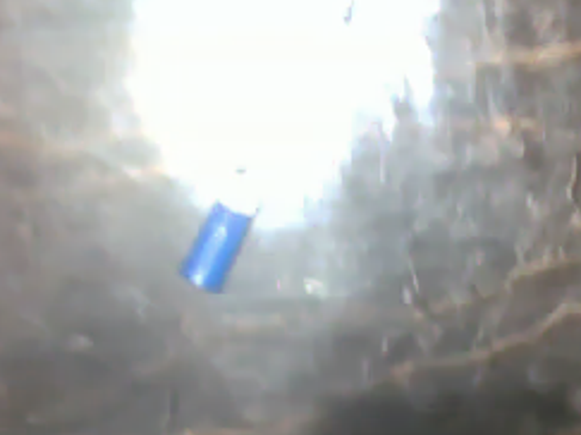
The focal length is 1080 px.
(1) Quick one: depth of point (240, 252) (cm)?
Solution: It's about 41.2 centimetres away.
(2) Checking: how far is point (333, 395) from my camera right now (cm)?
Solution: Maybe 41.2 centimetres.
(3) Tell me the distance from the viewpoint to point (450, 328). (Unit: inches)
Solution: That's 16.2 inches.
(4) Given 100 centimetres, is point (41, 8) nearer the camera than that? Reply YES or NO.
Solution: YES
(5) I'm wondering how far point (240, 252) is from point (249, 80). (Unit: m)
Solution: That's roughly 0.064 metres.
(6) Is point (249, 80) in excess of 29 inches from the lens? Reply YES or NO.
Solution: NO
